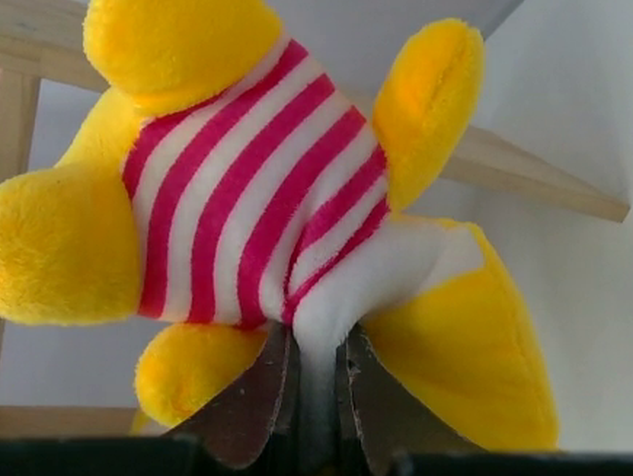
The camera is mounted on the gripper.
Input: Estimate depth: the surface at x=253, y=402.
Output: approximately 0.088 meters
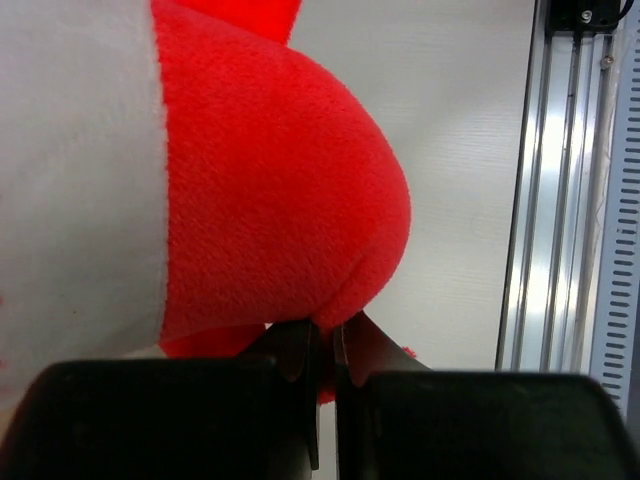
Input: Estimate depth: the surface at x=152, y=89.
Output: approximately 0.071 meters
